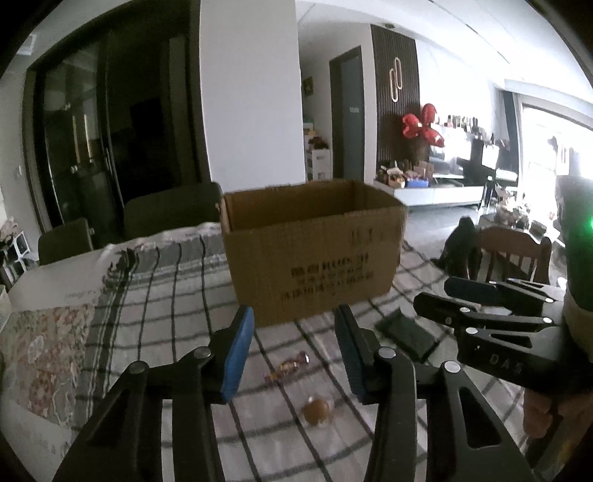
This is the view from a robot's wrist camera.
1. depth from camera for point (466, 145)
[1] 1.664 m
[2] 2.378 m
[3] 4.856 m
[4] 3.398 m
2
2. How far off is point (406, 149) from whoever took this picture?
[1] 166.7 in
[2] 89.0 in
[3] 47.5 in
2
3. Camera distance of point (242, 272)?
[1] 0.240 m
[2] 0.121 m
1
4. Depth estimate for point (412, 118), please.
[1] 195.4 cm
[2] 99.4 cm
1
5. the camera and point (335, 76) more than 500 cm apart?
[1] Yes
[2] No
2
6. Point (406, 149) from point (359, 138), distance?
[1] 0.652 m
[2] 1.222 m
1
